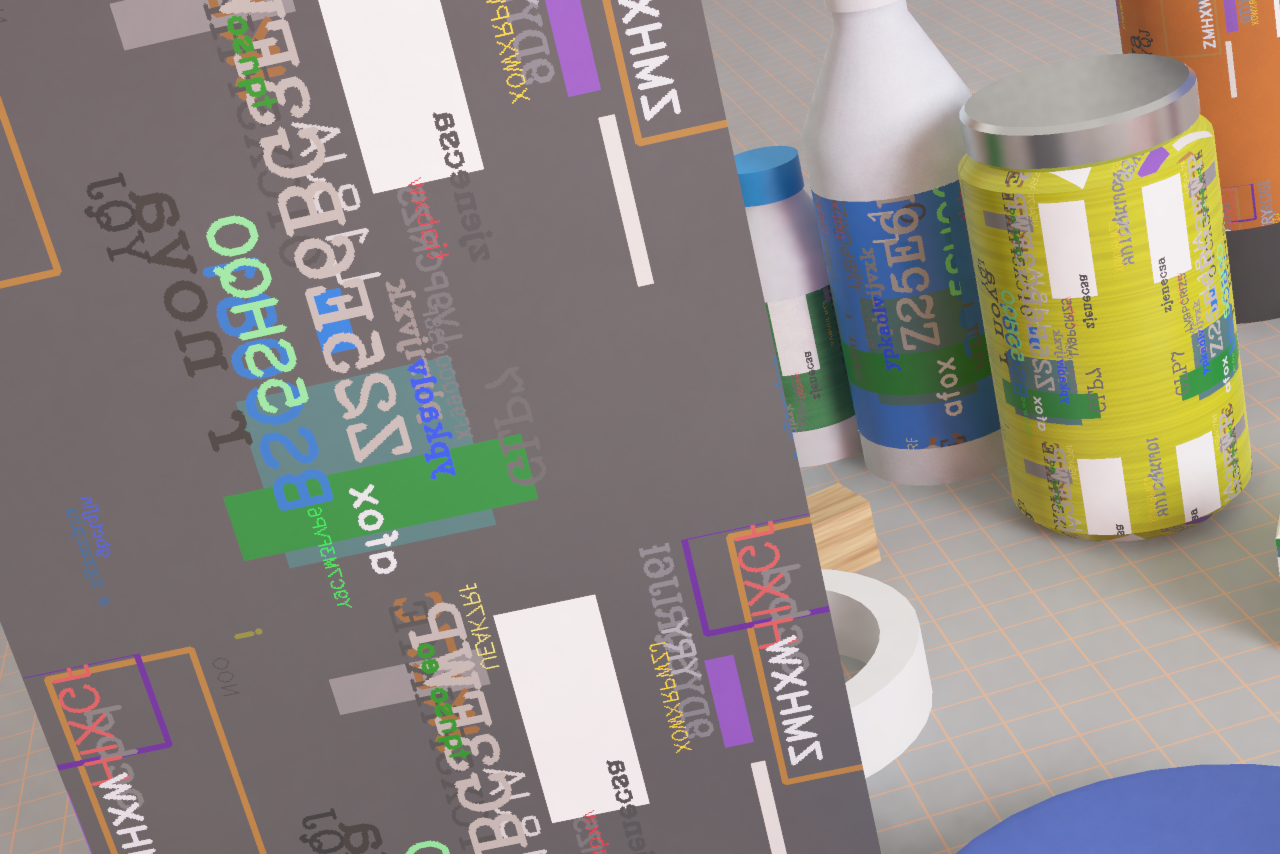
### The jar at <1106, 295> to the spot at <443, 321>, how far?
10.7 inches.

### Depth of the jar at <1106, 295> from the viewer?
26.0 inches.

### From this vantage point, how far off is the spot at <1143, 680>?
24.6 inches.

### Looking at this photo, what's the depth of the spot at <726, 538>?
19.3 inches.

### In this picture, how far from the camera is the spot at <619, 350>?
18.5 inches.

